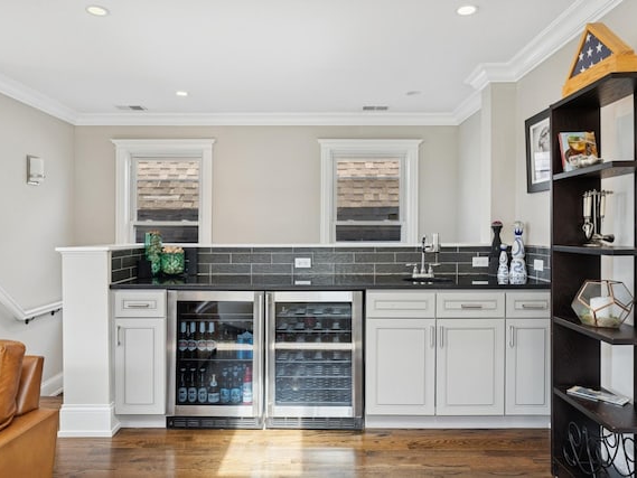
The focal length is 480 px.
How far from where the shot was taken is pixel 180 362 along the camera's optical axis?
3.19 m

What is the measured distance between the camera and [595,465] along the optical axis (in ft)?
7.99

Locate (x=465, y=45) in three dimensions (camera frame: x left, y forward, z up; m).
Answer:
(-0.98, 3.22, 1.29)

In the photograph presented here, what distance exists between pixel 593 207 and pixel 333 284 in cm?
155

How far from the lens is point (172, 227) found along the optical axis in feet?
17.2

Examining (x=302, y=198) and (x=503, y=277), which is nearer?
(x=503, y=277)

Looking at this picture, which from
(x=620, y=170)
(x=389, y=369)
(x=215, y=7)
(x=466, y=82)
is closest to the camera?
(x=620, y=170)

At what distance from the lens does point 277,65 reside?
356 cm

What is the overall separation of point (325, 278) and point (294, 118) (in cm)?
217

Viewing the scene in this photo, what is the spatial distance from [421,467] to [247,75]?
300 cm

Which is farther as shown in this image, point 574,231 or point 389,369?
point 389,369

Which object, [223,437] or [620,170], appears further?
[223,437]

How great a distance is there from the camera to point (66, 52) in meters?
3.25

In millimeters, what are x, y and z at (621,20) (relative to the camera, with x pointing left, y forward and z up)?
(-1538, 2463, 1107)

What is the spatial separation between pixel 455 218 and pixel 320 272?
2163mm

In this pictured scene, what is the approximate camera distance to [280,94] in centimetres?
430

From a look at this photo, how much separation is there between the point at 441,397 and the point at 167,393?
178cm

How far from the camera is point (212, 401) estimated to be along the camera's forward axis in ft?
10.5

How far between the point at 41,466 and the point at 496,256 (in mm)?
3117

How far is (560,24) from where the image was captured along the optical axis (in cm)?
288

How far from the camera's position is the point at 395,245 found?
12.0 ft

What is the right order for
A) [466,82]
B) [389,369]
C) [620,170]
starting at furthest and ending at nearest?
[466,82]
[389,369]
[620,170]

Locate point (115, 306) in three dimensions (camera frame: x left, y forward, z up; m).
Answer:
(1.32, 3.09, -0.44)
